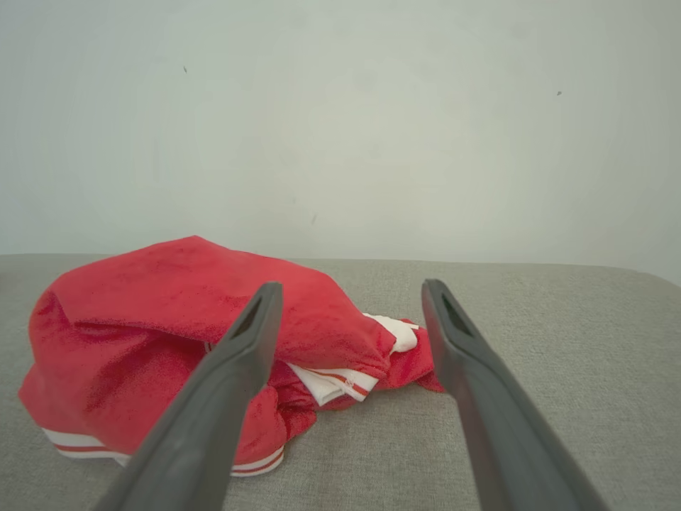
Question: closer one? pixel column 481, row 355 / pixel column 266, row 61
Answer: Pixel column 481, row 355

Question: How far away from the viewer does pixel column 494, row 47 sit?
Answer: About 0.491 m

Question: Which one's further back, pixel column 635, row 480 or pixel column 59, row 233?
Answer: Pixel column 59, row 233

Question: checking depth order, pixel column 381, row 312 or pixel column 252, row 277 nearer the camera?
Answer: Pixel column 252, row 277

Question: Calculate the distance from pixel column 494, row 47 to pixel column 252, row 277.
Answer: About 0.499 m

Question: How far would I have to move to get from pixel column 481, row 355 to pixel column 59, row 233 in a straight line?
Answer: About 0.887 m

